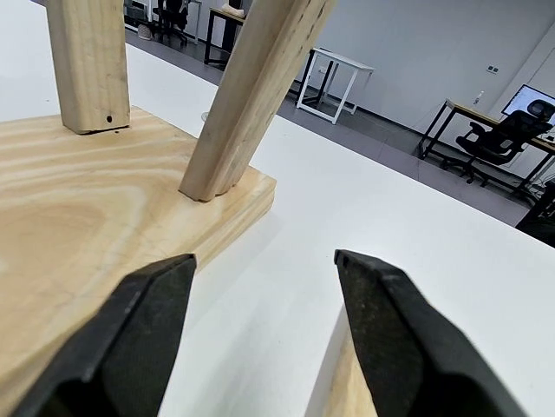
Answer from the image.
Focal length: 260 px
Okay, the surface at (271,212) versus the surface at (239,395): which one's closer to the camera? surface at (239,395)
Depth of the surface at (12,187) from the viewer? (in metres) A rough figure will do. 0.12
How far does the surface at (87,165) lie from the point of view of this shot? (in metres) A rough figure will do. 0.14
